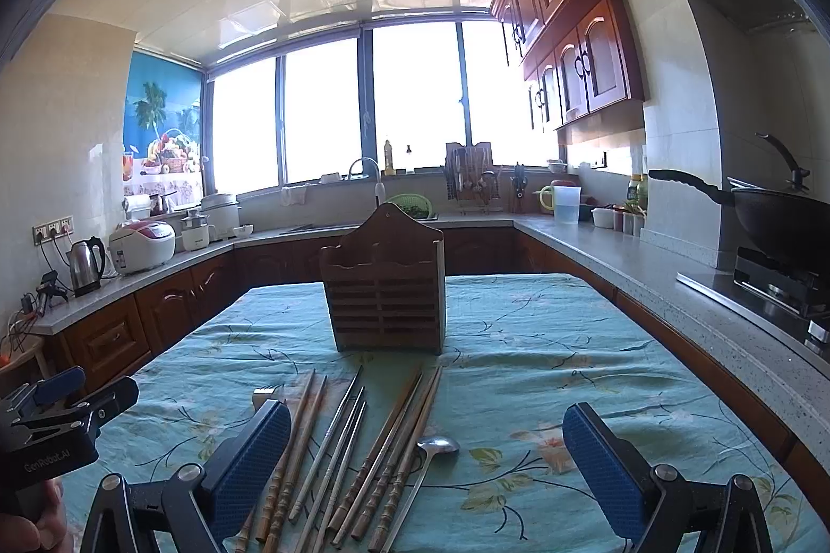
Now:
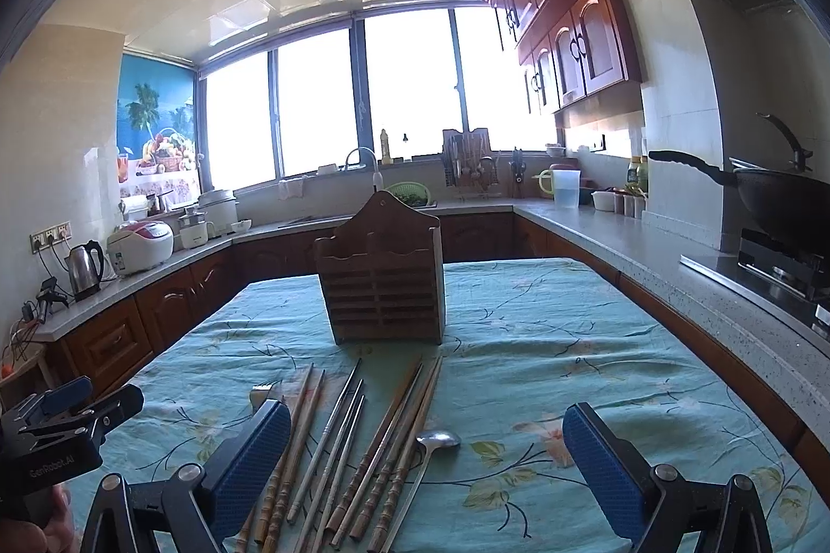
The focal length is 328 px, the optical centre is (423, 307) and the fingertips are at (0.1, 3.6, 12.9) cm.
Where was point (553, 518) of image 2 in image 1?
[548, 522]
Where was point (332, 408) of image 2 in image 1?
[334, 413]
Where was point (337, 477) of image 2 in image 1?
[338, 479]
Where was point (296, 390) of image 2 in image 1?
[298, 394]
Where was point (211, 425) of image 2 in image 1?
[213, 426]
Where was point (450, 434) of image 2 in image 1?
[449, 441]
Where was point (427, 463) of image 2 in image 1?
[427, 467]
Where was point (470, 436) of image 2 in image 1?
[468, 443]
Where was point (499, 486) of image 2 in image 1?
[496, 491]
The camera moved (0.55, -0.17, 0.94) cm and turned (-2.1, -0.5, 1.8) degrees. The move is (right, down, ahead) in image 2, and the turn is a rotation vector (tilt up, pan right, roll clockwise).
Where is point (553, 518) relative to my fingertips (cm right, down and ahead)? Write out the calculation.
Same point in image 1: (548, 522)
Lens distortion: large, but it has little effect on this depth
Without the rotation = (548, 522) rotated by (2.1, 0.5, -1.8) degrees = (555, 502)
Disparity in y = 502 - 518 = -16 px
Pixels from centre = 502 - 307 = 195 px
Depth = (focal length * move down - pixels from centre * move ahead) / disparity = (328 * (-0.17) - 195 * 0.94) / (-16) = (-55.76 - 183.3) / (-16) = -239.06 / (-16) = 14.9 cm
Right of the camera ~ 7.4 cm
Down from the camera ~ 12.2 cm
Offset = (right, down, depth) - fingertips = (7.4, 12.2, 14.9) - (0.1, 3.6, 12.9) = (7.3, 8.6, 2.0) cm
Between the fingers? no
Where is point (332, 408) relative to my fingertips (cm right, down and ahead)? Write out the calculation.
Same point in image 1: (334, 413)
Lens distortion: small
Without the rotation = (334, 413) rotated by (2.1, 0.5, -1.8) degrees = (341, 402)
Disparity in x = 341 - 332 = 9 px, too small to triangulate
Estimated depth ~ 27.5 cm
Right of the camera ~ -8.1 cm
Down from the camera ~ 9.0 cm
Offset = (right, down, depth) - fingertips = (-8.1, 9.0, 27.5) - (0.1, 3.6, 12.9) = (-8.2, 5.4, 14.6) cm
Between the fingers? no
